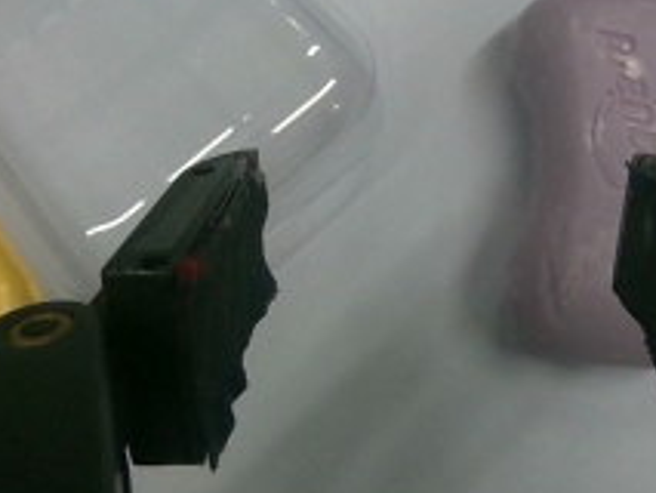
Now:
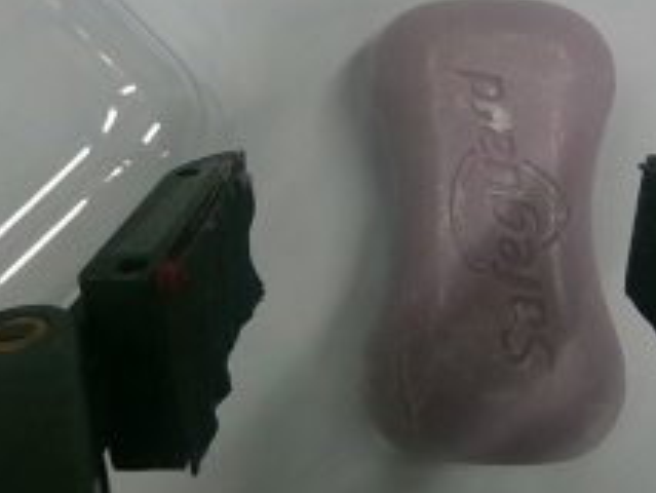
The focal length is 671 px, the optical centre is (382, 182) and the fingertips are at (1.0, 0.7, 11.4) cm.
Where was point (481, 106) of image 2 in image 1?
[618, 57]
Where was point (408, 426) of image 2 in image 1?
[555, 320]
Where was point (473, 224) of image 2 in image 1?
[613, 149]
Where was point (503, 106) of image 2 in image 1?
[636, 58]
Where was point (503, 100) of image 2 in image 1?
[636, 53]
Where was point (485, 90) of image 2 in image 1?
[620, 45]
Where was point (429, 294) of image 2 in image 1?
[575, 207]
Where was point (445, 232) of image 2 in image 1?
[588, 156]
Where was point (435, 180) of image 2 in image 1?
[579, 114]
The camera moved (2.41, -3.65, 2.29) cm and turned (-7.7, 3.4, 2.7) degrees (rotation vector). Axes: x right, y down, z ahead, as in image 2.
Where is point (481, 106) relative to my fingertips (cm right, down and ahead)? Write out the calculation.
In image 1: (618, 57)
Lens distortion: small
With the camera's turn undone = (618, 57) rotated by (7.7, -3.4, -2.7) degrees = (573, -46)
Disparity in y = -46 − 106 = -152 px
Pixels from centre = -46 − 182 = -228 px
Depth = (focal length × move down − pixels from centre × move ahead) ÷ disparity = (671 × (-3.65) − (-228) × 2.29) ÷ (-152) = (-2449.15 − (-522.12)) ÷ (-152) = -1927.03 ÷ (-152) = 12.7 cm
Right of the camera = (x − centre x) × depth ÷ focal length = (481 − 382) × 12.7 ÷ 671 = 1.9 cm
Down from the camera = (y − centre y) × depth ÷ focal length = (106 − 182) × 12.7 ÷ 671 = -1.4 cm
From the fingertips = (right, down, depth) − fingertips = (1.9, -1.4, 12.7) − (1.0, 0.7, 11.4) = (0.9, -2.1, 1.3) cm
Between the fingers? no
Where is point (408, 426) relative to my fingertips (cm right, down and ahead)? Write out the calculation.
In image 1: (555, 320)
Lens distortion: small
With the camera's turn undone = (555, 320) rotated by (7.7, -3.4, -2.7) degrees = (514, 220)
Disparity in y = 220 − 426 = -206 px
Pixels from centre = 220 − 182 = 38 px
Depth = (focal length × move down − pixels from centre × move ahead) ÷ disparity = (671 × (-3.65) − 38 × 2.29) ÷ (-206) = (-2449.15 − 87.02) ÷ (-206) = -2536.17 ÷ (-206) = 12.3 cm
Right of the camera = (x − centre x) × depth ÷ focal length = (408 − 382) × 12.3 ÷ 671 = 0.5 cm
Down from the camera = (y − centre y) × depth ÷ focal length = (426 − 182) × 12.3 ÷ 671 = 4.5 cm
From the fingertips = (right, down, depth) − fingertips = (0.5, 4.5, 12.3) − (1.0, 0.7, 11.4) = (-0.5, 3.8, 0.9) cm
Between the fingers? no
